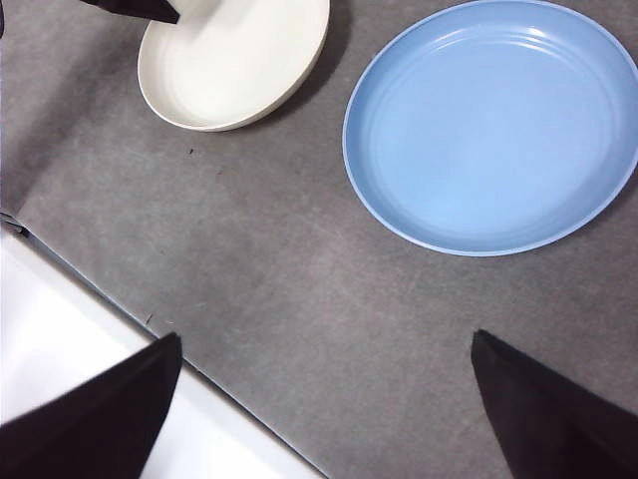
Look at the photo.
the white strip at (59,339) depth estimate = 40.8 centimetres.
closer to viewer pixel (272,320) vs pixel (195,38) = Pixel (272,320).
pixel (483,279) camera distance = 30.7 centimetres.
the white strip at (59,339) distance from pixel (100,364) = 5.5 centimetres.
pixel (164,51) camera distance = 45.6 centimetres.
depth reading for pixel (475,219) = 32.1 centimetres.
